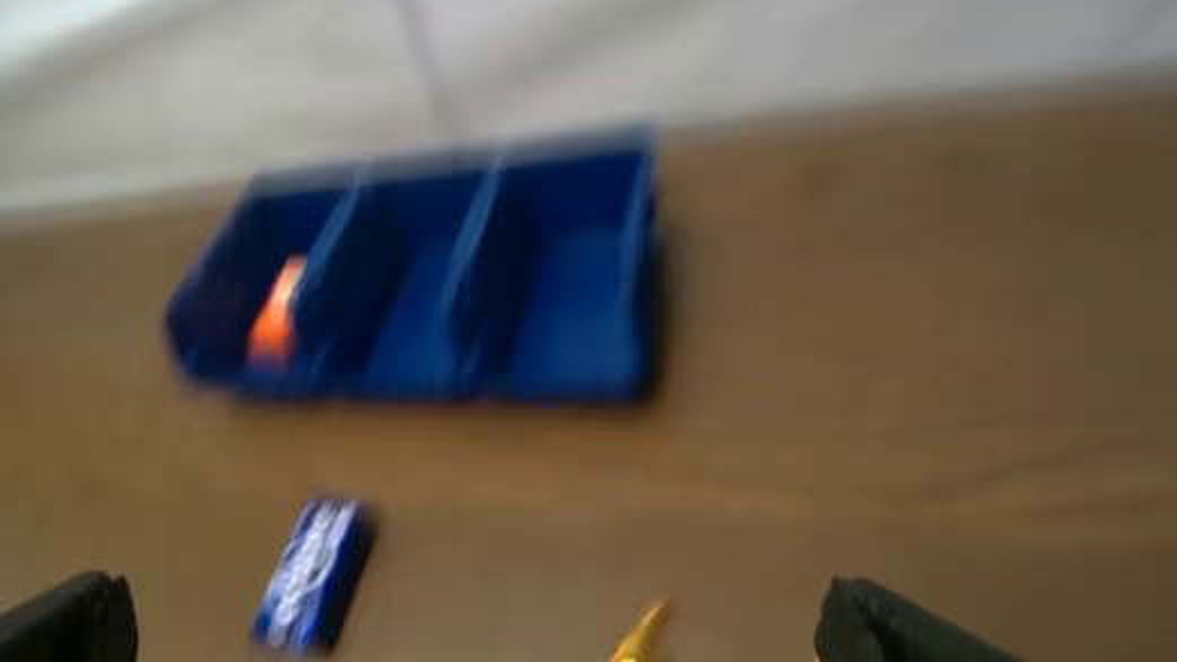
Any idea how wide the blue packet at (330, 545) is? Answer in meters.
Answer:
0.040
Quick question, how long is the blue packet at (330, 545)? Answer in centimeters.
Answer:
7.6
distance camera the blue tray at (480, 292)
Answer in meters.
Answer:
0.408
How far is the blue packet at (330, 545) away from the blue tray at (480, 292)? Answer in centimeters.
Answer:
15.4
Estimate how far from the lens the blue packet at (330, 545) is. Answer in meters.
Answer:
0.369
